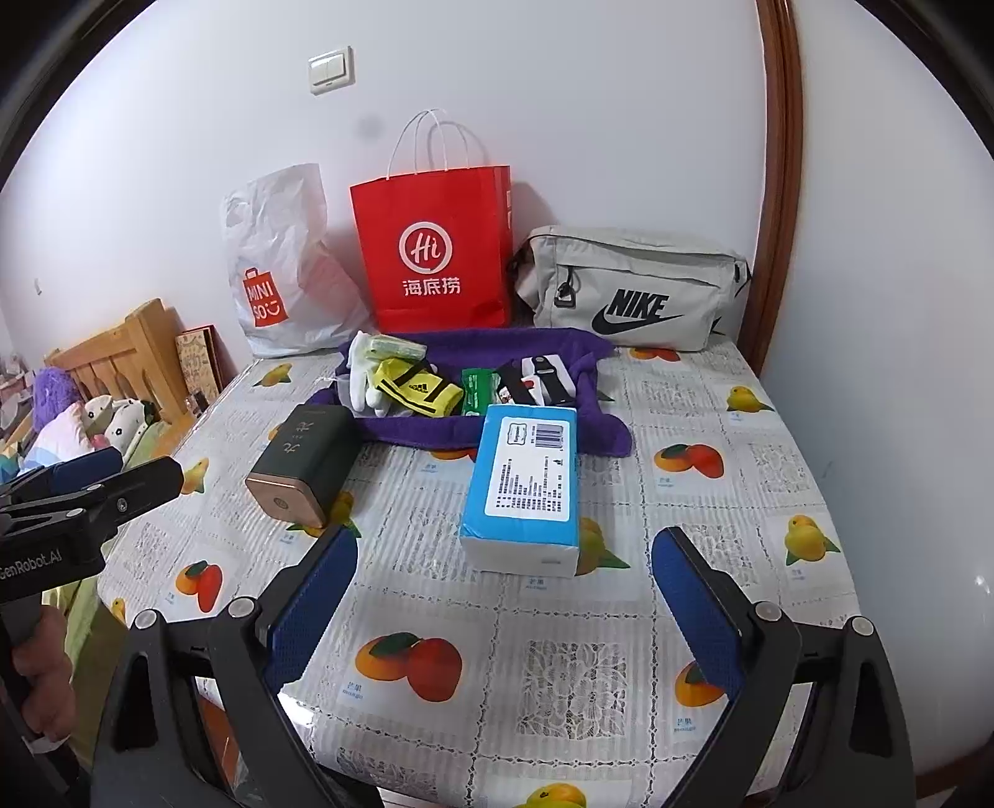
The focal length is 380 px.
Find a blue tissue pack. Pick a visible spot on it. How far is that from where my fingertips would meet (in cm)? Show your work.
Where the fingertips would meet: at (508, 528), depth ≈ 12.9 cm
Blue tissue pack: at (528, 478), depth ≈ 30.8 cm
Ahead = object depth - fingertip depth = 30.8 - 12.9 = 17.9 cm
Right of the fingertips ≈ 1.8 cm
Down from the fingertips ≈ 0.9 cm
Total distance = √(ahead² + right² + down²) = √(17.9² + 1.8² + 0.9²) = 18.0 cm
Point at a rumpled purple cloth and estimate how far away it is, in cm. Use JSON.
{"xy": [497, 345], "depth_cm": 55.9}
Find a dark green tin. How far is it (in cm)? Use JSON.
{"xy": [305, 460], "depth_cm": 32.8}
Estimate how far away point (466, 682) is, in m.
0.233
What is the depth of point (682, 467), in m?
0.382
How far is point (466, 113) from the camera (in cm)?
48.3
